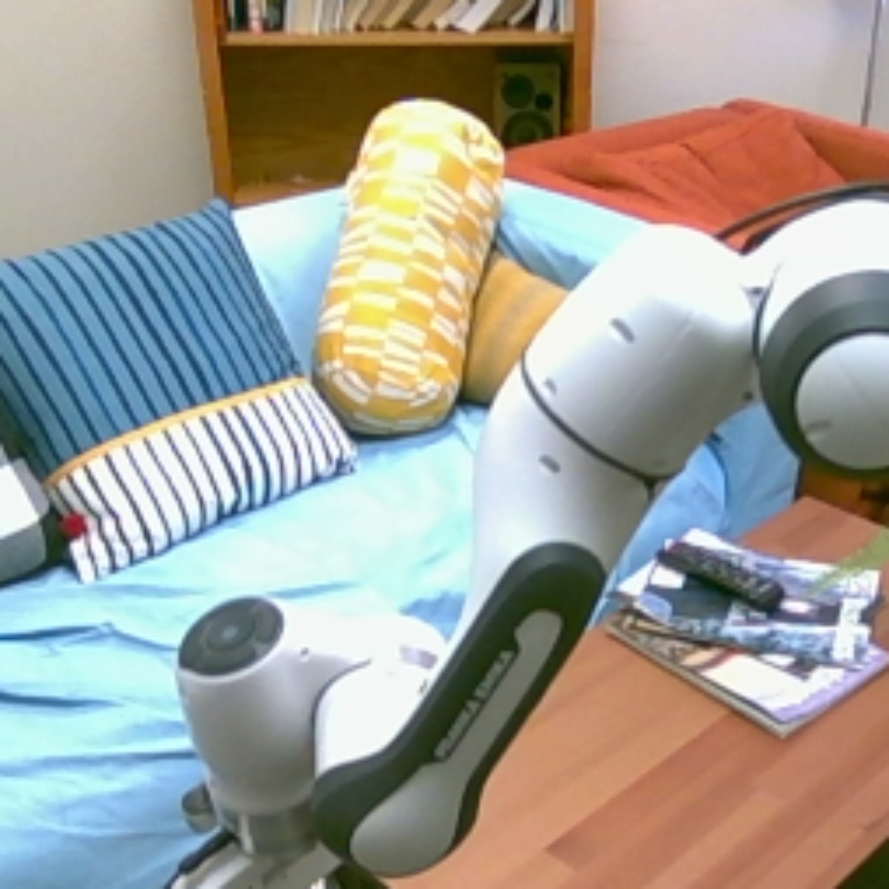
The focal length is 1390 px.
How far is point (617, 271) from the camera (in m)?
0.73
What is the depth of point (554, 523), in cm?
76.8
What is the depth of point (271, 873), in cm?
99.1
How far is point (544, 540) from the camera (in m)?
0.77
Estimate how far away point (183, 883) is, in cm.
94.3
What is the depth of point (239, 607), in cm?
88.5
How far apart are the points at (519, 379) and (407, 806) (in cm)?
25.8
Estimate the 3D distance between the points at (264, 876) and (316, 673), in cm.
18.8
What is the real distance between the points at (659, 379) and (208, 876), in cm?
47.3
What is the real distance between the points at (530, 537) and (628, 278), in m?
0.15
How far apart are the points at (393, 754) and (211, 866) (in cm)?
21.6
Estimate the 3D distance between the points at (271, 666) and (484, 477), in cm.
18.3
